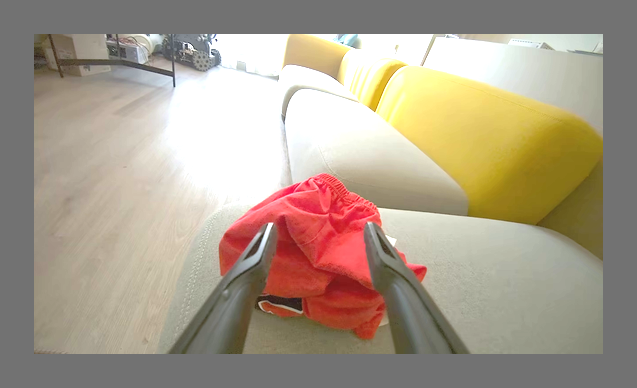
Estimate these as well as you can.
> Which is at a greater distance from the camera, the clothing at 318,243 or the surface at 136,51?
the surface at 136,51
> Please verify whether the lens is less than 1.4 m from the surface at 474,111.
yes
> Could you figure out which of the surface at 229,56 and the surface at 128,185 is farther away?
the surface at 229,56
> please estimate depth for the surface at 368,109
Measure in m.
1.37 m
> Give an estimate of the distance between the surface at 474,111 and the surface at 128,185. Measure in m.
1.38 m
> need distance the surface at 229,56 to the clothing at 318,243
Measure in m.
3.90 m
